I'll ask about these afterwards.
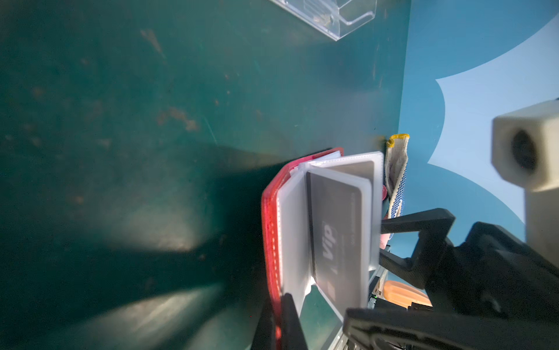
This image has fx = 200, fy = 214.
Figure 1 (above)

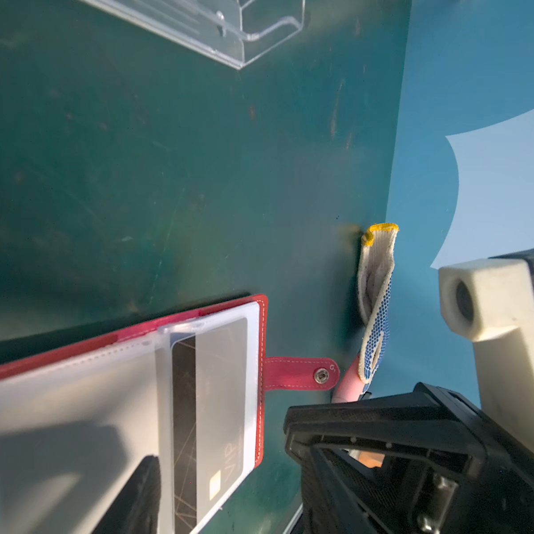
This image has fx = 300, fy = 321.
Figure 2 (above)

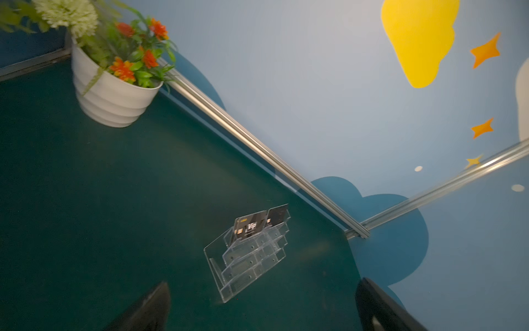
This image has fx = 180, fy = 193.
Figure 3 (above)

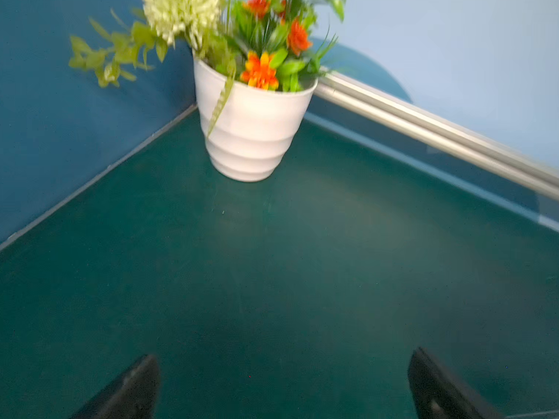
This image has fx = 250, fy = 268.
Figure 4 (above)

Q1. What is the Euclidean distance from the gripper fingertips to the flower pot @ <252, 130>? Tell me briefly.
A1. roughly 177 mm

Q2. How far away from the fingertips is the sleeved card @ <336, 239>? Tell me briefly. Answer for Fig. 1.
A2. Approximately 43 mm.

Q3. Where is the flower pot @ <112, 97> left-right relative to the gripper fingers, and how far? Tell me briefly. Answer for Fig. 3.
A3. Best guess: 235 mm to the left.

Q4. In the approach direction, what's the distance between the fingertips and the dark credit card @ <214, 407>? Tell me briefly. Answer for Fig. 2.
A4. That'd be 39 mm.

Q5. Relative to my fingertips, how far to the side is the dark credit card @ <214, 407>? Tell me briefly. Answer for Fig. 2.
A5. Just about 7 mm to the left.

